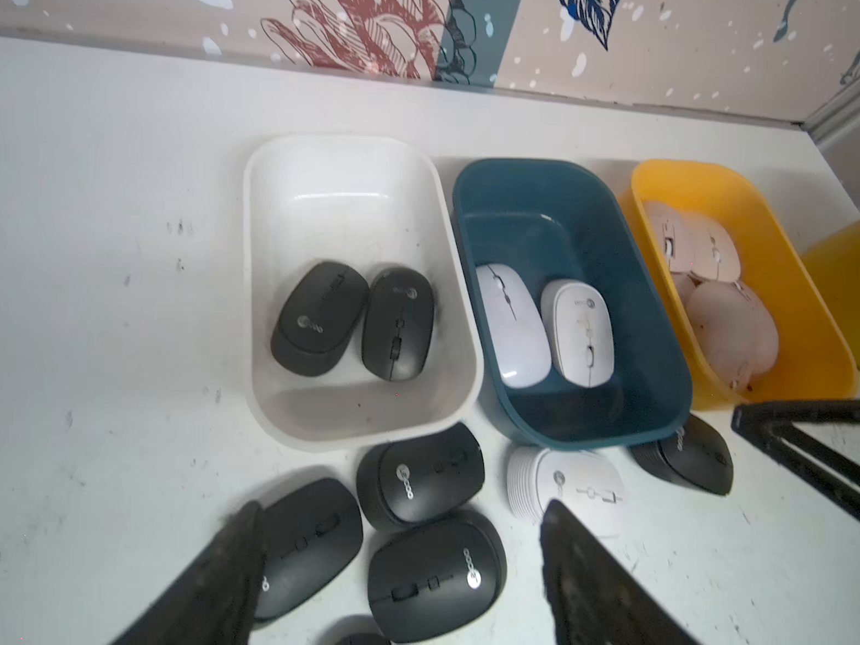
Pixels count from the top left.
1. The white plastic bin at x=331, y=143 — how much sideways and how much up or down to line up?
left 6.1 centimetres / up 6.1 centimetres
2. The white plastic bin at x=331, y=143 — depth?
33.1 centimetres
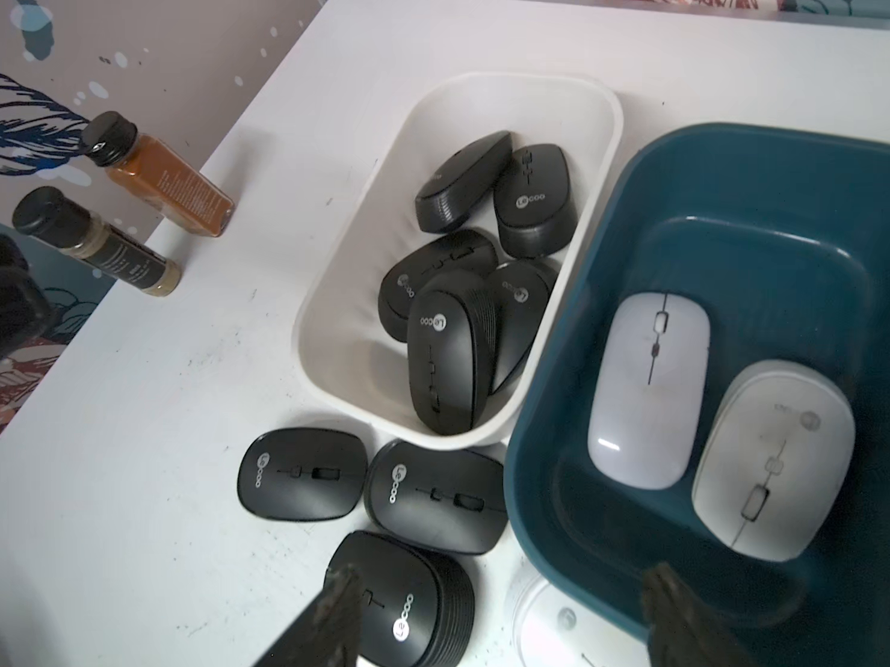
3. The teal bin at x=775, y=169 — how much sideways and how much up or down to line up?
right 15.4 centimetres / up 7.4 centimetres
4. The teal bin at x=775, y=169 — depth?
23.2 centimetres
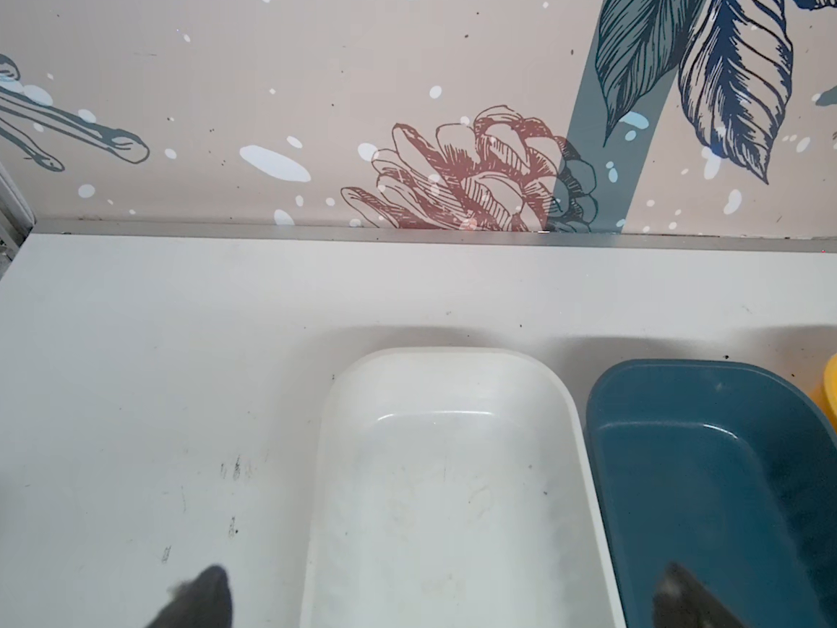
5. The white box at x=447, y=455 — depth?
35.6 centimetres
